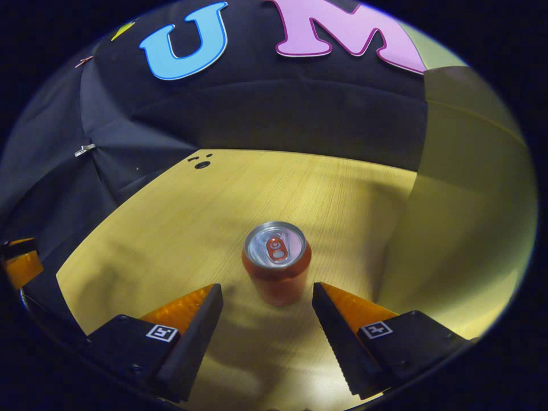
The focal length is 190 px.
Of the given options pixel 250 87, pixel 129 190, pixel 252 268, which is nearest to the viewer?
pixel 252 268

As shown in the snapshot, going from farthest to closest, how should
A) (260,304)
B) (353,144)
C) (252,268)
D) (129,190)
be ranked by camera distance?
1. (129,190)
2. (353,144)
3. (260,304)
4. (252,268)

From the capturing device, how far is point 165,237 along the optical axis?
325mm

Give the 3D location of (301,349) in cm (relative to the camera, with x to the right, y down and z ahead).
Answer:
(3.6, 19.3, 15.1)

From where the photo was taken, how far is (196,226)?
34.3cm

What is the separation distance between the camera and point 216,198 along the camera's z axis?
40.9 centimetres

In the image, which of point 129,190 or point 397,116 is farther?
point 129,190

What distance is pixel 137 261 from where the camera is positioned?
281 mm

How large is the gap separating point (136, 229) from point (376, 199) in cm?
55.8

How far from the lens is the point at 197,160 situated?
2.019ft

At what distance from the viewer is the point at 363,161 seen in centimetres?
47.1

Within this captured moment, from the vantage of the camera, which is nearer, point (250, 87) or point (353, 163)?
point (250, 87)

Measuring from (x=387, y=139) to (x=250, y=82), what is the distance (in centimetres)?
37.0

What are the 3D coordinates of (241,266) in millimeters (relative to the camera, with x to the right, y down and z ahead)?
(-49, 105, 262)

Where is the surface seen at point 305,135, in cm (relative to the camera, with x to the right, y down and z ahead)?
(8.7, -21.7, 46.7)

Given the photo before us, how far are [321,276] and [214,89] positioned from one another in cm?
54.3

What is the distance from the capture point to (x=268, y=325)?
0.184 meters

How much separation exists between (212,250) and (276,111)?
15.77 inches

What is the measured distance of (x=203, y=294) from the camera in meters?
0.115

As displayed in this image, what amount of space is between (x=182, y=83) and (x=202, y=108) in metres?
0.121

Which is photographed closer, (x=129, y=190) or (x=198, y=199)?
(x=198, y=199)

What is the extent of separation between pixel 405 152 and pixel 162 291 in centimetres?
63.7

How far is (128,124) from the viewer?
0.510m
